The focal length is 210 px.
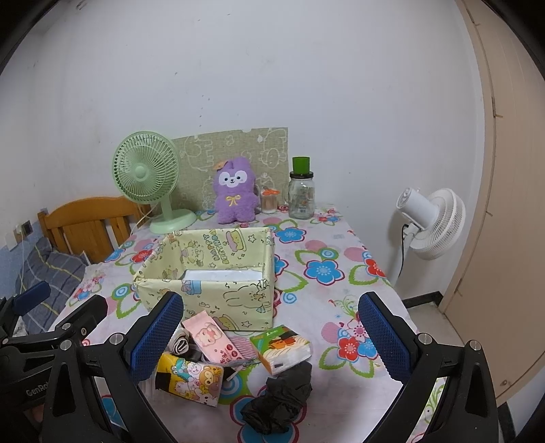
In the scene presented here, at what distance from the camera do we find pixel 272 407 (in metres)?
0.155

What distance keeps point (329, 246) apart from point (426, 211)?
1.414 ft

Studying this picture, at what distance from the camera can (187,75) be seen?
0.540 m

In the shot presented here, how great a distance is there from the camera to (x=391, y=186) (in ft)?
2.422

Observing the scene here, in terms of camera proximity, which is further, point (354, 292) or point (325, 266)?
point (325, 266)

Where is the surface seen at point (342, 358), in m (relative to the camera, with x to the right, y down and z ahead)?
(0.095, 0.165, 0.230)

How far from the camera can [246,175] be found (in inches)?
25.35

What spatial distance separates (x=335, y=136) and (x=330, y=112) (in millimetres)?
90

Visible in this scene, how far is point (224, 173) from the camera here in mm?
644

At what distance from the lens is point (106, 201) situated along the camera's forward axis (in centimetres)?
69.4

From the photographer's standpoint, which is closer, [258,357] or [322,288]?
[258,357]

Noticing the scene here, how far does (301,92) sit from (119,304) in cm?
79.0

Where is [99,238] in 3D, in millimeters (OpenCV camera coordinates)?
(-838, 23, 774)

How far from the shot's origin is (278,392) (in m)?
0.165

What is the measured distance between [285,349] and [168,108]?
0.794 meters

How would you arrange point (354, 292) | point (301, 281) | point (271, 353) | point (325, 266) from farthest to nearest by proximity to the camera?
point (325, 266), point (301, 281), point (354, 292), point (271, 353)

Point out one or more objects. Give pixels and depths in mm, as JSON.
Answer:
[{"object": "crumpled black cloth", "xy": [279, 401], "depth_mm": 158}, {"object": "yellow cartoon tissue pack", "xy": [191, 378], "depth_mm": 174}, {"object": "green tissue pack", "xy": [282, 347], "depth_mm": 206}, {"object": "pink tissue pack", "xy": [213, 340], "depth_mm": 233}]

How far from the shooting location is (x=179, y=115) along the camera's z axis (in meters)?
0.607
